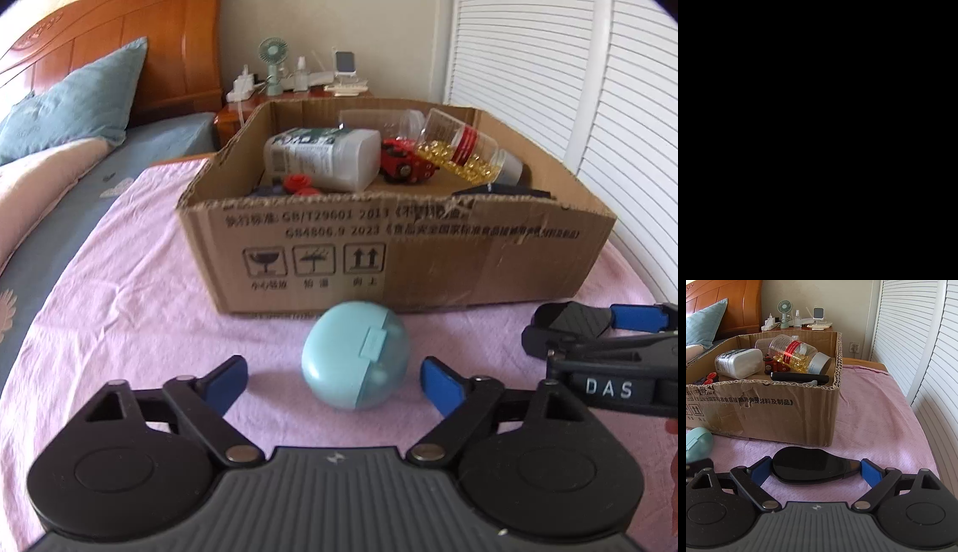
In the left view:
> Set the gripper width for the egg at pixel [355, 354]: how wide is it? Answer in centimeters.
Close to 5.0 centimeters.
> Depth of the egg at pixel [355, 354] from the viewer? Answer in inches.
It's roughly 5.6 inches from the lens.
